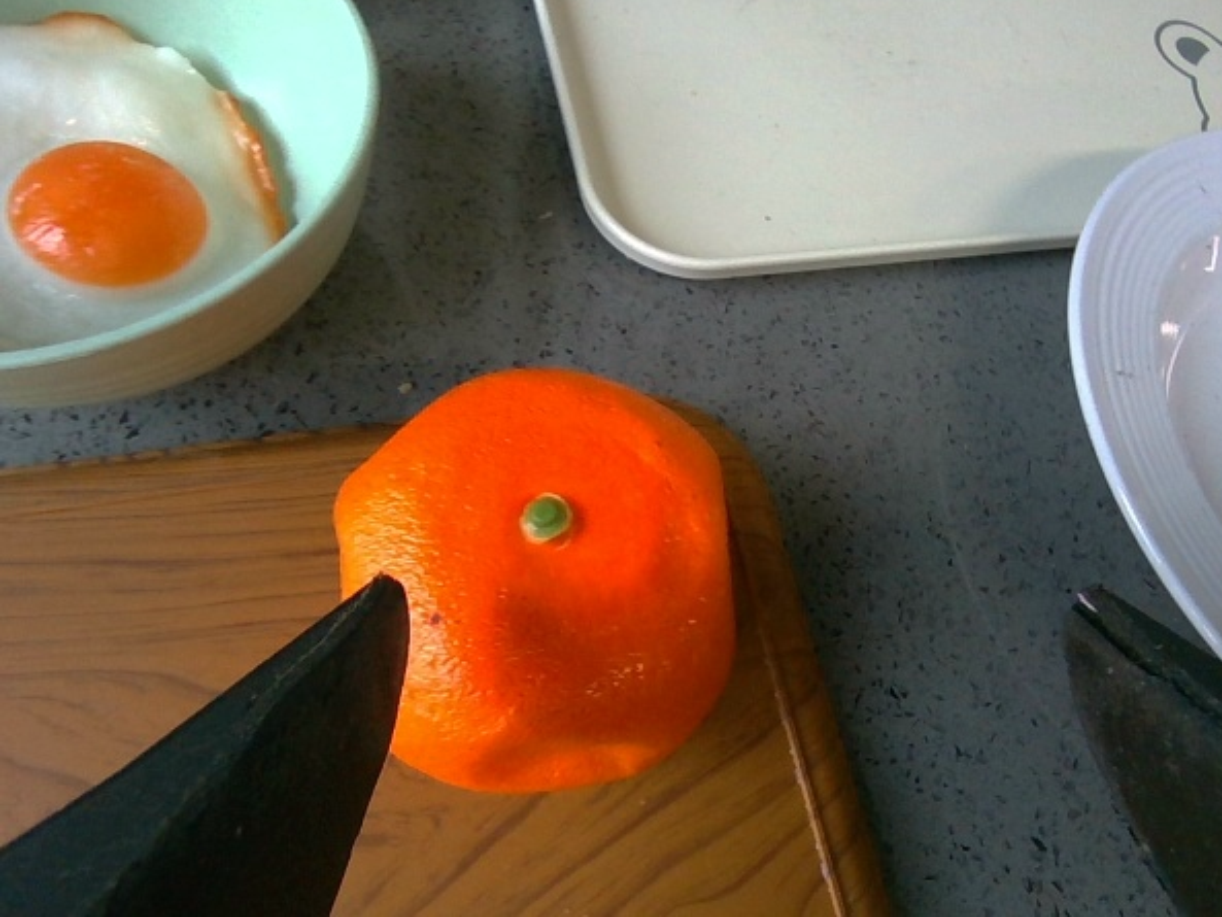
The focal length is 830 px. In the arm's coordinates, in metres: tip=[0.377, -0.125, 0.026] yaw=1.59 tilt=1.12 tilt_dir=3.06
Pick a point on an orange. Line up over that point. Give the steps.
Orange: at (547, 520)
Going straight down, the gripper lands at: (675, 673)
Error right in the image ≈ -0.022 m
Error up in the image ≈ 0.018 m
Image right, in the arm's axes = (cos(yaw), sin(yaw)) = (cos(1.59), sin(1.59)) = (-0.019, 1.000)
Image up, in the arm's axes = (-sin(yaw), cos(yaw)) = (-1.000, -0.019)
Move = error right · image right + error up · image up = -0.022 · (-0.019, 1.000) + 0.018 · (-1.000, -0.019) = (-0.018, -0.022) m
Target = tip + move = (0.377, -0.125) + (-0.018, -0.022) = (0.359, -0.147) m
Length of the move = √((-0.018)² + (-0.022)²) = 0.028 m
Lined up already (within 0.02 m)? 0.028 ≥ 0.02, so no
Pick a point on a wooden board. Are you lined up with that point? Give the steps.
Wooden board: at (157, 571)
Going straight down, the gripper lands at: (675, 673)
Error right in the image ≈ -0.094 m
Error up in the image ≈ 0.028 m
Image right, in the arm's axes = (cos(yaw), sin(yaw)) = (cos(1.59), sin(1.59)) = (-0.019, 1.000)
Image up, in the arm's axes = (-sin(yaw), cos(yaw)) = (-1.000, -0.019)
Move = error right · image right + error up · image up = -0.094 · (-0.019, 1.000) + 0.028 · (-1.000, -0.019) = (-0.026, -0.095) m
Target = tip + move = (0.377, -0.125) + (-0.026, -0.095) = (0.351, -0.220) m
Length of the move = √((-0.026)² + (-0.095)²) = 0.098 m
Lined up (within 0.02 m)? 0.098 ≥ 0.02, so no
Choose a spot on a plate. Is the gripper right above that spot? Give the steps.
Plate: at (1192, 293)
Going straight down, the gripper lands at: (675, 673)
Error right in the image ≈ 0.168 m
Error up in the image ≈ 0.135 m
Image right, in the arm's axes = (cos(yaw), sin(yaw)) = (cos(1.59), sin(1.59)) = (-0.019, 1.000)
Image up, in the arm's axes = (-sin(yaw), cos(yaw)) = (-1.000, -0.019)
Move = error right · image right + error up · image up = 0.168 · (-0.019, 1.000) + 0.135 · (-1.000, -0.019) = (-0.138, 0.165) m
Target = tip + move = (0.377, -0.125) + (-0.138, 0.165) = (0.239, 0.040) m
Length of the move = √((-0.138)² + 0.165²) = 0.215 m
Lined up (within 0.02 m)? 0.215 ≥ 0.02, so no
